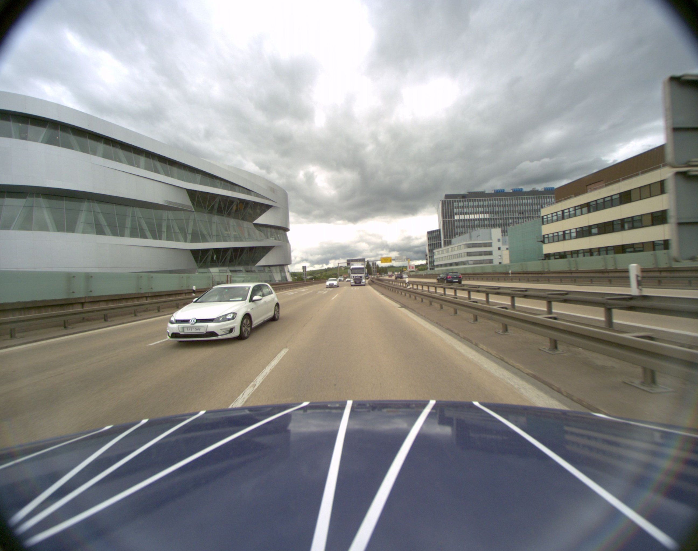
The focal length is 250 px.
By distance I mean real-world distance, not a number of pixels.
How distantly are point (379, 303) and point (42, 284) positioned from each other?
14.1m

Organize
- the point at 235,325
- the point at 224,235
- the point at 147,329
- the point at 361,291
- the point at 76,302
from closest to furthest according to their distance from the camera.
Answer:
1. the point at 235,325
2. the point at 147,329
3. the point at 76,302
4. the point at 361,291
5. the point at 224,235

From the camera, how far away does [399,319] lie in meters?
9.17

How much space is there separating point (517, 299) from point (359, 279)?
111 feet

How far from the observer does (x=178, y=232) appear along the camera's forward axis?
54.8m

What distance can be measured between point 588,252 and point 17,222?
9607 centimetres

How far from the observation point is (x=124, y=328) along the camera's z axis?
940 cm

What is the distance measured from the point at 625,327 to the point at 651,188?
50294 mm

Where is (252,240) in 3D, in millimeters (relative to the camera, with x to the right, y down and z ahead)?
(-30267, -11693, 75825)

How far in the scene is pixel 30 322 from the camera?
23.7ft

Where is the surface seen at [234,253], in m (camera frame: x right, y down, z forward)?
(-32.76, -6.93, 69.17)

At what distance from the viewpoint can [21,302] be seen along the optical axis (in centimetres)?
806

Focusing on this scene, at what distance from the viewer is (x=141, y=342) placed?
276 inches

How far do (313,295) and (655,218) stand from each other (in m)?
58.8

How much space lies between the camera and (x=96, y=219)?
1724 inches

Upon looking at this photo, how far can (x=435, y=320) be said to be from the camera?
838 centimetres

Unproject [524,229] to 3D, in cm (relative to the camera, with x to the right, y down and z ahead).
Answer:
(5006, -1389, 7042)

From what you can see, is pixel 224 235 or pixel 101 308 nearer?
pixel 101 308

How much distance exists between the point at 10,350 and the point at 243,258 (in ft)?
234

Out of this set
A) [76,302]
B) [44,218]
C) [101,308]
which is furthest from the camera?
[44,218]

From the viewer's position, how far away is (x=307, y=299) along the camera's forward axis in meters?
19.5

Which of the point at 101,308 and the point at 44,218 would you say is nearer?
the point at 101,308

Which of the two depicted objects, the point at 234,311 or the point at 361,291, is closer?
the point at 234,311
